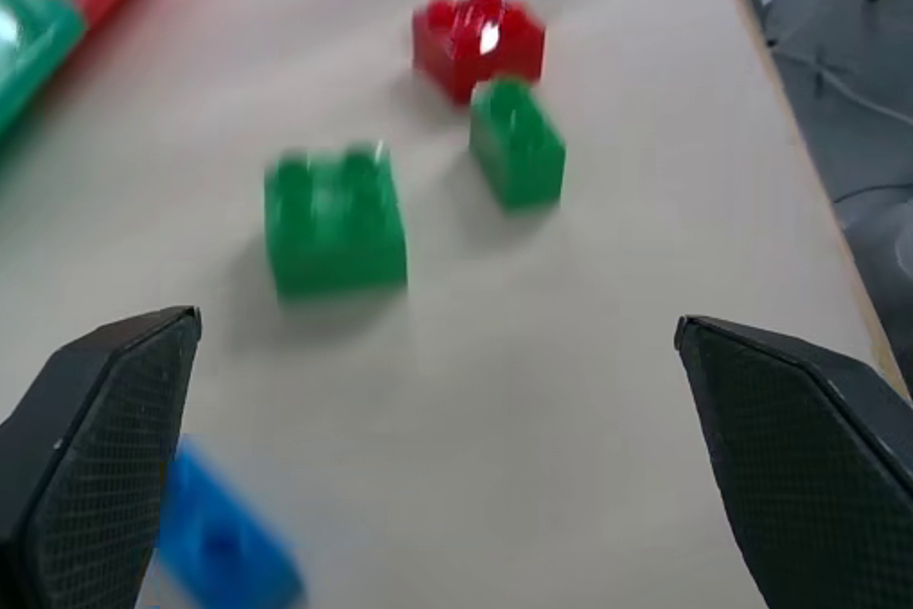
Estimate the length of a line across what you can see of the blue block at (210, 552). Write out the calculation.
Actual size ≈ 1.5 cm
Edges: (180, 581), (252, 512)
Size in the image = sqrt((252 - 180)^2 + (581 - 512)^2) = 100 px
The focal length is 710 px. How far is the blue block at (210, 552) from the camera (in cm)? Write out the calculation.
Depth = focal length * actual size / size in the image = 710 * 1.5 / 100 = 10.7 cm
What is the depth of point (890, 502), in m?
0.061
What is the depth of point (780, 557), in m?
0.076
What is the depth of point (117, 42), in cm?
26.7
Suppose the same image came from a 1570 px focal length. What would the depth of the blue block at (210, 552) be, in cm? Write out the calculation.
Depth = focal length * actual size / size in the image = 1570 * 1.5 / 100 = 23.6 cm
